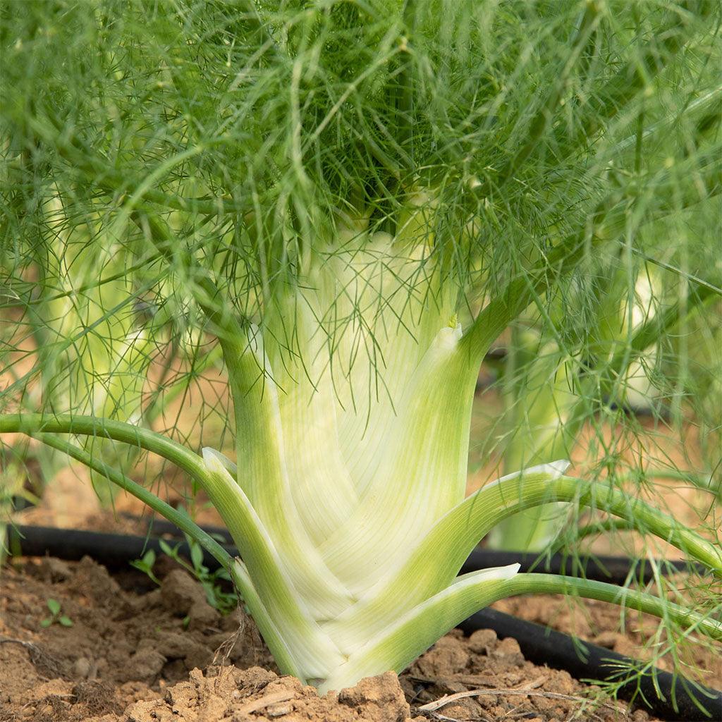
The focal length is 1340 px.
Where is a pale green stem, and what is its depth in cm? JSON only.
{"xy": [203, 541], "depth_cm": 58.2}
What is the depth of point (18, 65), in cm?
49.2
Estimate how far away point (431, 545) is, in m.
0.541
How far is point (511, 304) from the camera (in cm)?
53.7
